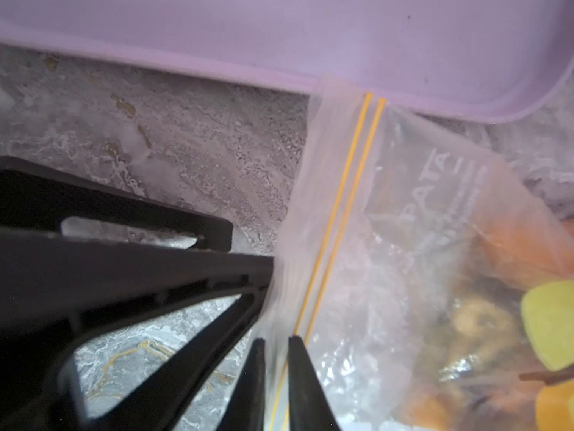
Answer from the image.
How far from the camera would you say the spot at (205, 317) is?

14.5cm.

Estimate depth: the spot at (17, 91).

10.5cm.

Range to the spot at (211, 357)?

7.6cm.

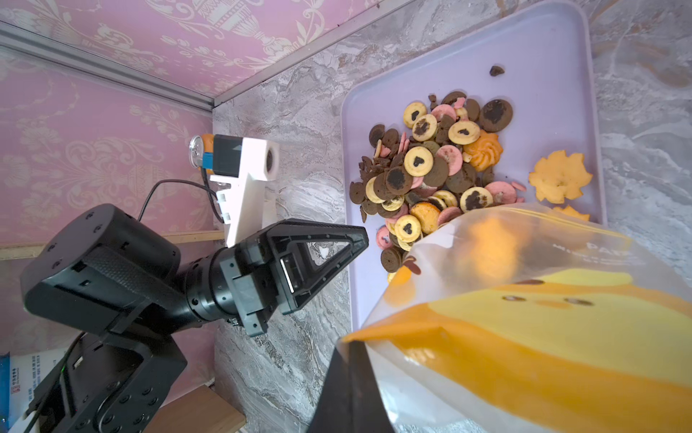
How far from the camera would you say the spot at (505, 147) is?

25.2cm.

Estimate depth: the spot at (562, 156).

21.5cm.

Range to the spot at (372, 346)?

9.3cm.

